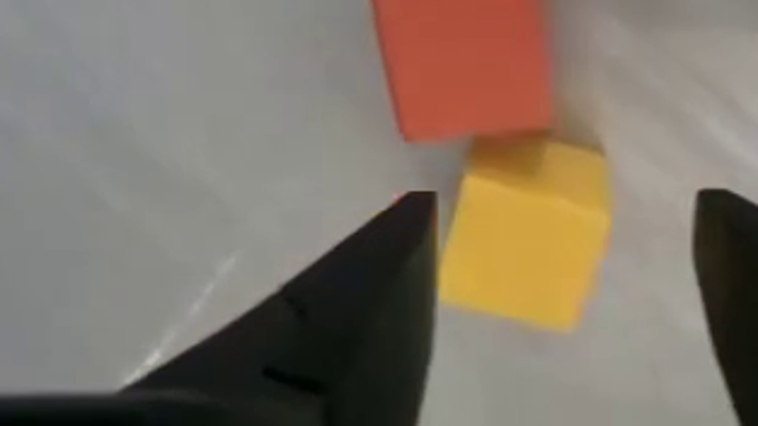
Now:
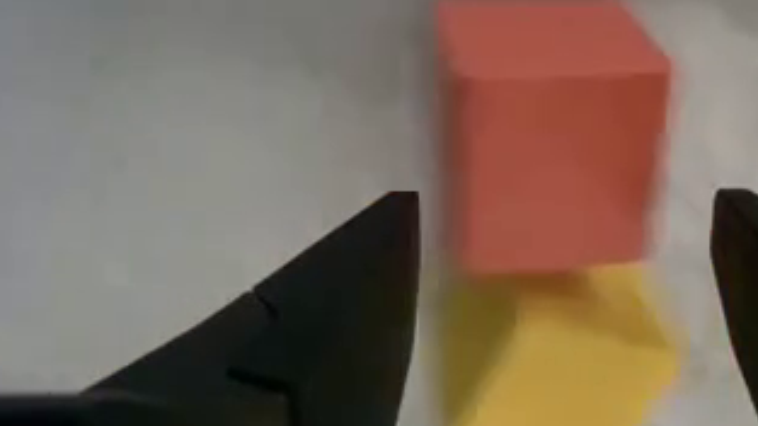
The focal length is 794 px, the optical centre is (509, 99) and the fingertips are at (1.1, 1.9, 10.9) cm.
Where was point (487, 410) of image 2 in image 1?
[452, 253]
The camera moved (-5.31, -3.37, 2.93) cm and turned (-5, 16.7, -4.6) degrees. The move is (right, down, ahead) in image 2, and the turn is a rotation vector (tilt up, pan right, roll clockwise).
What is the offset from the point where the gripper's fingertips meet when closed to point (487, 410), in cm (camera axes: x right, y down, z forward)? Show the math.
Same point in image 1: (452, 253)
Lens distortion: small
Without the rotation = (452, 253) rotated by (5, -16.7, 4.6) degrees = (199, 175)
Shift in x = 199 - 487 = -288 px
Pixels from centre = 199 - 509 = -310 px
Depth = (focal length * move right - pixels from centre * move ahead) / shift = (794 * (-5.31) - (-310) * 2.93) / (-288) = (-4216.14 - (-908.3)) / (-288) = -3307.84 / (-288) = 11.5 cm
Right of the camera = (x - centre x) * depth / focal length = (487 - 509) * 11.5 / 794 = -0.3 cm
Down from the camera = (y - centre y) * depth / focal length = (410 - 99) * 11.5 / 794 = 4.5 cm
Offset = (right, down, depth) - fingertips = (-0.3, 4.5, 11.5) - (1.1, 1.9, 10.9) = (-1.4, 2.6, 0.6) cm
Would closing now pinch that exact spot? no
